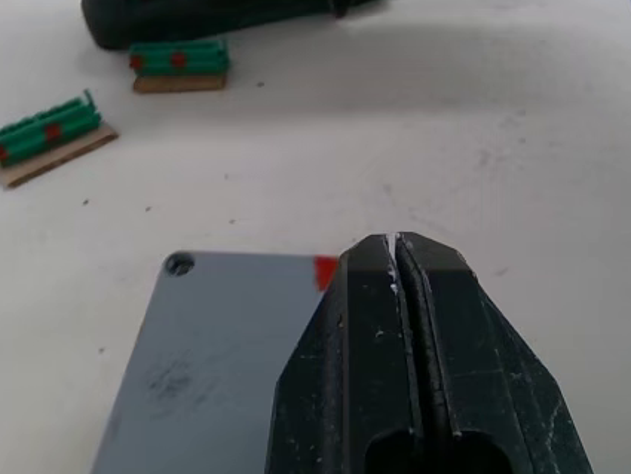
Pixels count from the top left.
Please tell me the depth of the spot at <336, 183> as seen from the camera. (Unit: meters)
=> 0.235 m
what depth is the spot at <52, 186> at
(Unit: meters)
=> 0.246 m
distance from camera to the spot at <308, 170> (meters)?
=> 0.241 m
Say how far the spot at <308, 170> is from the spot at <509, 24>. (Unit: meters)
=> 0.151 m
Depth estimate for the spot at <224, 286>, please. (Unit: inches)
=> 5.7 in
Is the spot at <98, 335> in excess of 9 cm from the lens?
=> Yep
